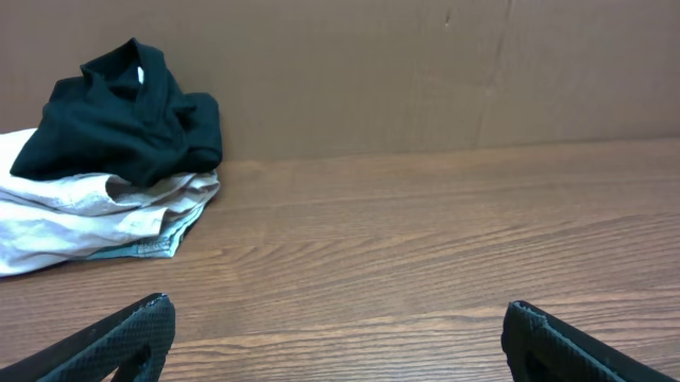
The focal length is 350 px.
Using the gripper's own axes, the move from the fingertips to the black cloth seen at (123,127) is 22.8 centimetres to the left, 2.6 centimetres down and 28.1 centimetres forward.
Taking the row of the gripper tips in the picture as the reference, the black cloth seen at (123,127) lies above it.
